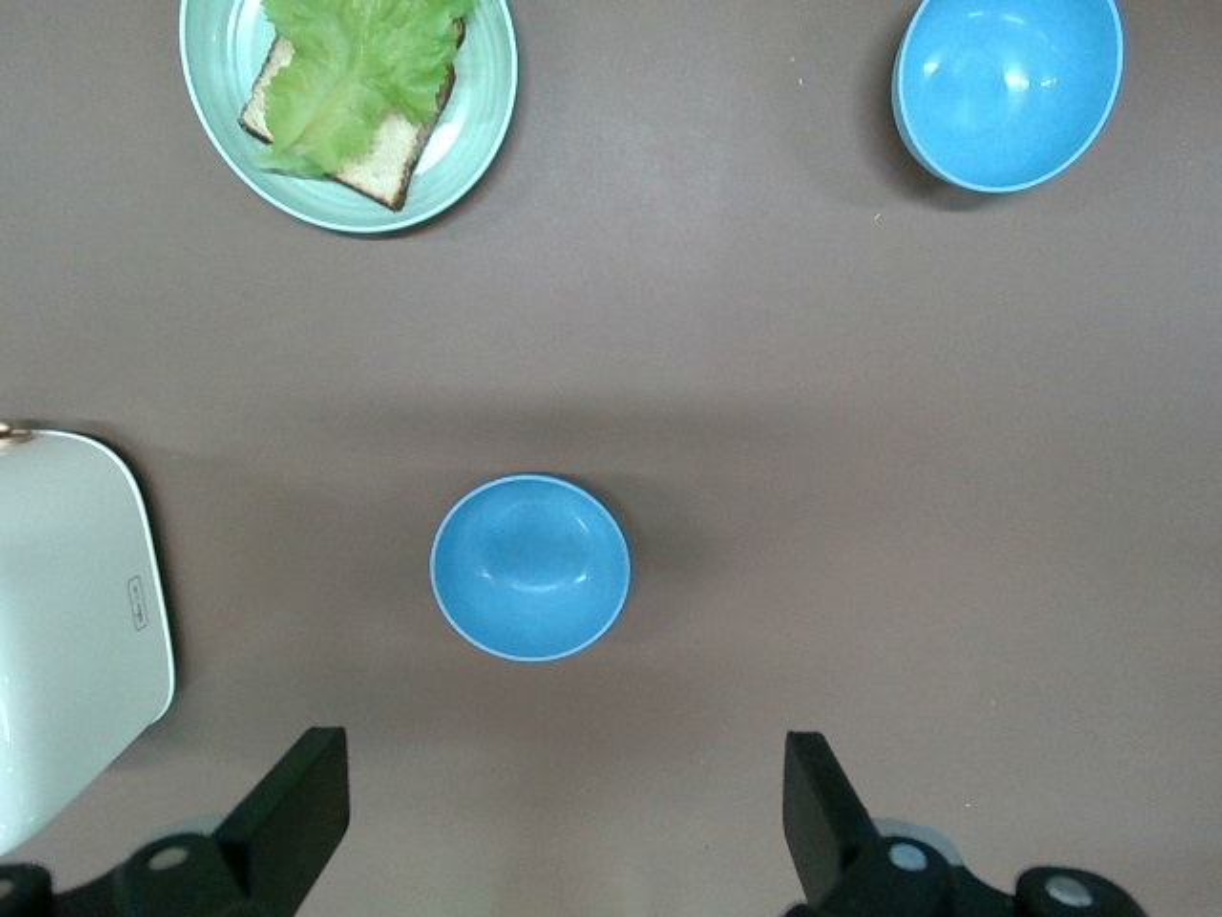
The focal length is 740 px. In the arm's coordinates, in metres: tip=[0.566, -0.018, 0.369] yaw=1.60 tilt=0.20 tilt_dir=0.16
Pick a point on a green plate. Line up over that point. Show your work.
Green plate: at (487, 115)
Where the gripper would land: (587, 408)
Error right in the image: about -0.058 m
Error up in the image: about 0.189 m
Image right, in the arm's axes = (cos(yaw), sin(yaw)) = (cos(1.60), sin(1.60)) = (-0.029, 1.000)
Image up, in the arm's axes = (-sin(yaw), cos(yaw)) = (-1.000, -0.029)
Move = error right * image right + error up * image up = -0.058 * (-0.029, 1.000) + 0.189 * (-1.000, -0.029) = (-0.187, -0.063) m
Goal = tip + move = (0.566, -0.018) + (-0.187, -0.063) = (0.379, -0.081) m
Distance to move = sqrt((-0.187)^2 + (-0.063)^2) = 0.197 m
Lined up before the move (within 0.02 m)? 0.197 >= 0.02, so no
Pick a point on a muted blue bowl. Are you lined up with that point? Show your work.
Muted blue bowl: at (529, 566)
Where the gripper would land: (587, 408)
Error right in the image: about -0.045 m
Error up in the image: about -0.114 m
Image right, in the arm's axes = (cos(yaw), sin(yaw)) = (cos(1.60), sin(1.60)) = (-0.029, 1.000)
Image up, in the arm's axes = (-sin(yaw), cos(yaw)) = (-1.000, -0.029)
Move = error right * image right + error up * image up = -0.045 * (-0.029, 1.000) + (-0.114) * (-1.000, -0.029) = (0.115, -0.042) m
Goal = tip + move = (0.566, -0.018) + (0.115, -0.042) = (0.681, -0.060) m
Distance to move = sqrt(0.115^2 + (-0.042)^2) = 0.122 m
Lined up (within 0.02 m)? 0.122 >= 0.02, so no
